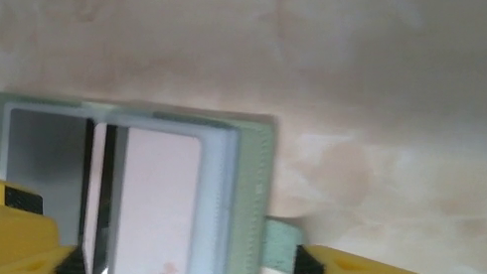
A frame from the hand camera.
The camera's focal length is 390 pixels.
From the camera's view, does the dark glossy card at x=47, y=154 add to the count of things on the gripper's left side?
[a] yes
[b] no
a
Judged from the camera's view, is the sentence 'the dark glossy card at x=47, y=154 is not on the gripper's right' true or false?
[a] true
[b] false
a
